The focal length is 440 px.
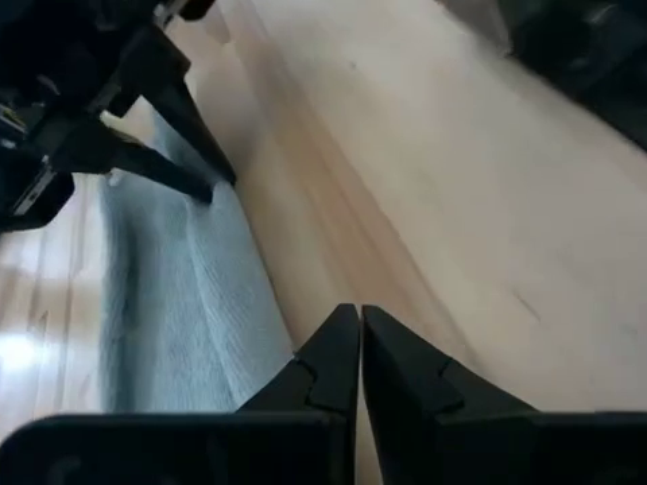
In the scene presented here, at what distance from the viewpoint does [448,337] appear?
0.455 feet

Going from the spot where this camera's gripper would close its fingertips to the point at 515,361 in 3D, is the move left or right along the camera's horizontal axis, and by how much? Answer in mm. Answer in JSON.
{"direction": "right", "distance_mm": 46}

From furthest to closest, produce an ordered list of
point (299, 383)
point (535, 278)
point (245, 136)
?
point (245, 136), point (535, 278), point (299, 383)

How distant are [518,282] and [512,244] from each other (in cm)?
1.3

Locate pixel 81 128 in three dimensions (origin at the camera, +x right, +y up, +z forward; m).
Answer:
(-0.114, 0.053, 0.203)

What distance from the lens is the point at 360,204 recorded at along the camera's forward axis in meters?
0.186

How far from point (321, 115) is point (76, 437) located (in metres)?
0.209

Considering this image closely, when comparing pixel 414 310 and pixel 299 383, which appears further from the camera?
pixel 414 310

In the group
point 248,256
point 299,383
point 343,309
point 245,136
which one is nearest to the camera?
point 299,383

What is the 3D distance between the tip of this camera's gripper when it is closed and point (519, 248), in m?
0.061

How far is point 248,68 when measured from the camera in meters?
0.294

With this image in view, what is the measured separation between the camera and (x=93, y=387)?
279 millimetres

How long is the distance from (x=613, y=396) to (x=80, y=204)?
44.8 centimetres

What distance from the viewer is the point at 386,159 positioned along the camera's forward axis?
0.186 metres

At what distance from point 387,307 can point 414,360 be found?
0.278ft

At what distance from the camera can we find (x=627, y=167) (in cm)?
12.2

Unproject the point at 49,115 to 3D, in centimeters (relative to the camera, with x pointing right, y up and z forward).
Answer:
(-12.5, 5.8, 19.6)

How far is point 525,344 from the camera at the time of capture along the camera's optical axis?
0.408ft

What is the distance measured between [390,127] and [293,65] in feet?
0.328

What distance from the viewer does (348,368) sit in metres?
0.071

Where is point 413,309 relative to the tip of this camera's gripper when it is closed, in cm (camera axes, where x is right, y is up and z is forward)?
(2.2, -0.3, 4.2)

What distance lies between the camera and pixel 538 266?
130 millimetres

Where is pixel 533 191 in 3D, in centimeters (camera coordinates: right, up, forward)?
(6.7, 1.6, 13.9)

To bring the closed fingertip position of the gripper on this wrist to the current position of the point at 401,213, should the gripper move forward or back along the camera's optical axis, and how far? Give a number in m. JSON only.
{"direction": "forward", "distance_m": 0.061}

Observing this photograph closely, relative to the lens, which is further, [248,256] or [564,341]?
[248,256]

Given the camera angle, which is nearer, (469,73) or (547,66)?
(547,66)

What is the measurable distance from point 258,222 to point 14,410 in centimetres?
30.4
